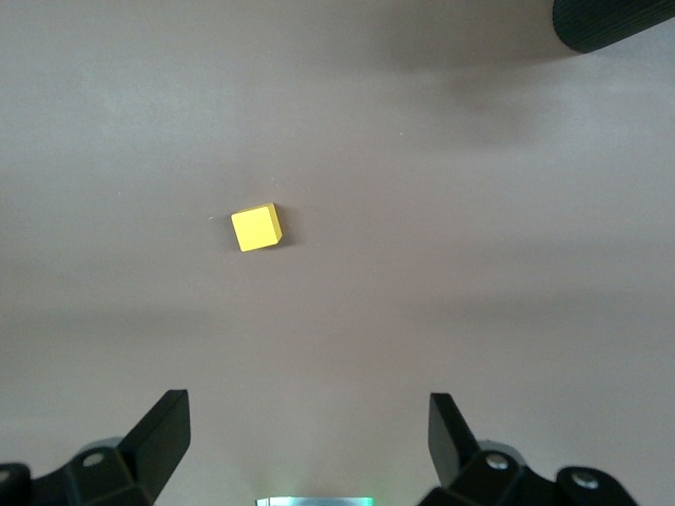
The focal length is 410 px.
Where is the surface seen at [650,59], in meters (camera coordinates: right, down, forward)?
(0.395, -0.249, 0.515)

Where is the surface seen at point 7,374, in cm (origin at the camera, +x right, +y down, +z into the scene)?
(-52.1, 18.9, 63.5)

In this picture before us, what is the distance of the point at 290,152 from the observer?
1.804ft

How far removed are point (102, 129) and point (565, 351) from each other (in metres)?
0.73

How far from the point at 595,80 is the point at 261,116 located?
1.434ft

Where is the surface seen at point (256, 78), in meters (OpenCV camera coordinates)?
(-0.108, -0.229, 0.529)

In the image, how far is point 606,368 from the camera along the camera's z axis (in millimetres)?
613

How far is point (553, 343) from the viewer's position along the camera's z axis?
1.987 ft

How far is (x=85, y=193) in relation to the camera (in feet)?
1.86

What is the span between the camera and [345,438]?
25.62 inches

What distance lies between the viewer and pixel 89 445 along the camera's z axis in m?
0.66

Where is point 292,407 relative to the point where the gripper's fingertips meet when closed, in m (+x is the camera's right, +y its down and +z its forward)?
(-0.064, 0.181, 0.476)

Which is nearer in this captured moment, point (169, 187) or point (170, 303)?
point (169, 187)

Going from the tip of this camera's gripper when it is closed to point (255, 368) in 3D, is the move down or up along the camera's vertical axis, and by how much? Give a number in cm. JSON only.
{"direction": "down", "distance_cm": 11.5}

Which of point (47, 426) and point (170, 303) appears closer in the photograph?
point (170, 303)

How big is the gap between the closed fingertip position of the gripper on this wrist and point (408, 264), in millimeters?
435

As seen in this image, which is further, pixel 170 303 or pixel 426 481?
pixel 426 481

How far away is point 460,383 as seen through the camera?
0.62 metres

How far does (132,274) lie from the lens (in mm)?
594

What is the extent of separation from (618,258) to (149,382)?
72.3 cm

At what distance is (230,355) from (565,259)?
511 mm

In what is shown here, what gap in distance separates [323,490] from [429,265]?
42.0cm

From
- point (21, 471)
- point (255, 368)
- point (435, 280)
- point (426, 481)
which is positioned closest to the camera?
point (21, 471)

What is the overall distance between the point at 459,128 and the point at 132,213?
46.5 centimetres

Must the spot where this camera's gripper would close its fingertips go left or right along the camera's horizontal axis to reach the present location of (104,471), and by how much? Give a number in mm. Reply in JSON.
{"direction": "left", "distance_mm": 49}

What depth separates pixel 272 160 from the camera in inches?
21.77

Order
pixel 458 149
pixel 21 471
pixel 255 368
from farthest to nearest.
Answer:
1. pixel 255 368
2. pixel 458 149
3. pixel 21 471
